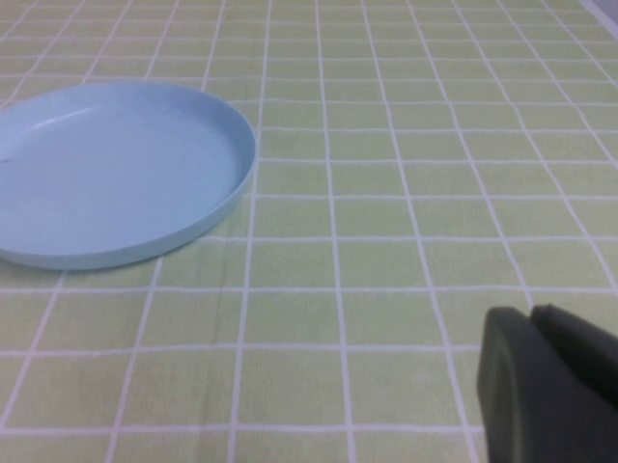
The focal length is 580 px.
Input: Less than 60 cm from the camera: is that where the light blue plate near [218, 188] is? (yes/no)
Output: Yes.
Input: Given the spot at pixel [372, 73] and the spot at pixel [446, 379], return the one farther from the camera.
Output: spot at pixel [372, 73]
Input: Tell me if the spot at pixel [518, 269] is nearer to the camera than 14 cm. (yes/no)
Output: No.
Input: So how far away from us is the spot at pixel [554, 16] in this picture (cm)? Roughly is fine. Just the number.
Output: 63
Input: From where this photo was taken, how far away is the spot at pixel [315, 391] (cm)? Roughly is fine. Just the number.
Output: 28
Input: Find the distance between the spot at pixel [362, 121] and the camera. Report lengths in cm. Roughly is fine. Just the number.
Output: 46
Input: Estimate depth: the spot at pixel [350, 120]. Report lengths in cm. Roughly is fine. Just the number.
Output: 46
